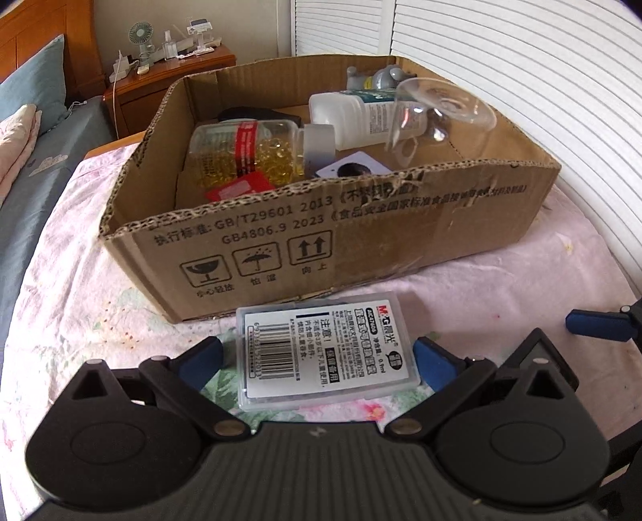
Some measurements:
The surface at (298,489) to the surface at (213,43), how far in centimetres? Answer in a sentence. Answer: Between the surface at (298,489) and the surface at (213,43), the distance is 133.0 cm.
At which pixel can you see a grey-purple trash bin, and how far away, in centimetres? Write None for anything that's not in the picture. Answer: None
Where in the image can you see a bed? Write None for anything that's not in the picture. Answer: (80,280)
